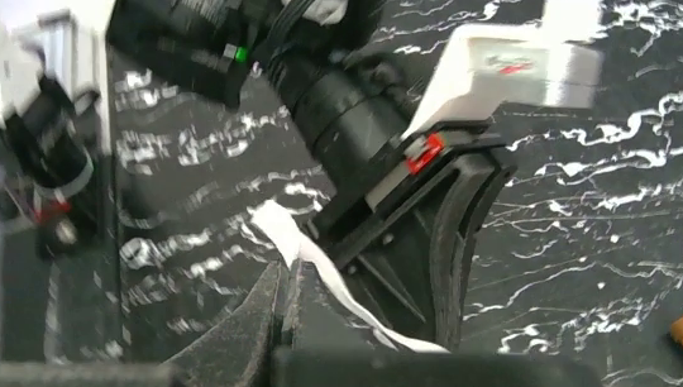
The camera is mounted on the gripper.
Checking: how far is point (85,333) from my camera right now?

Roughly 49.5 cm from the viewpoint.

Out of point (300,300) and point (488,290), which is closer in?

I'd say point (300,300).

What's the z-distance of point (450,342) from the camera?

27.9 cm or so.

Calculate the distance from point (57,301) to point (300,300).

The distance is about 49.5 cm.

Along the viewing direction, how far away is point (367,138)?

That's 26.9 cm.

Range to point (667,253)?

Looks like 47.6 cm.

